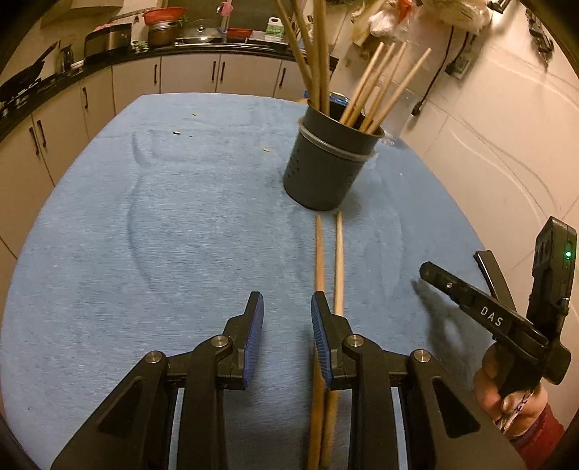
- viewer distance to pixel column 401, row 157: 43 cm
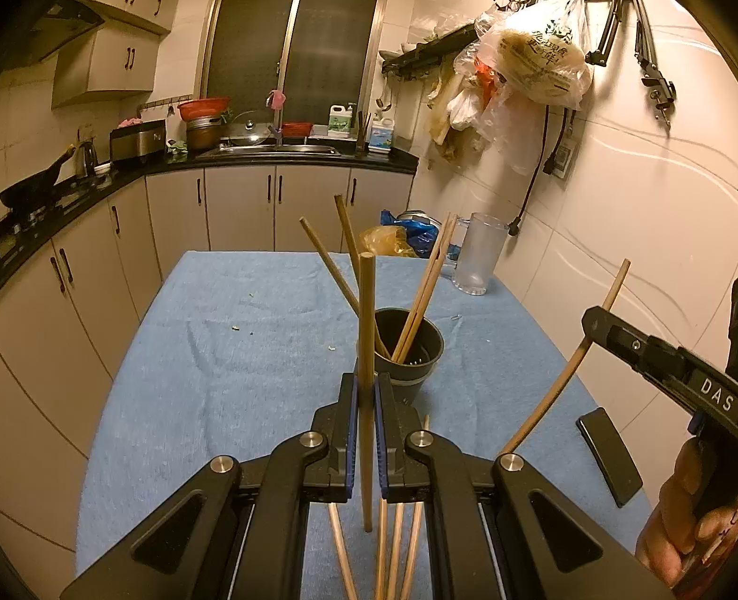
- viewer distance to pixel column 562, row 144: 51 cm
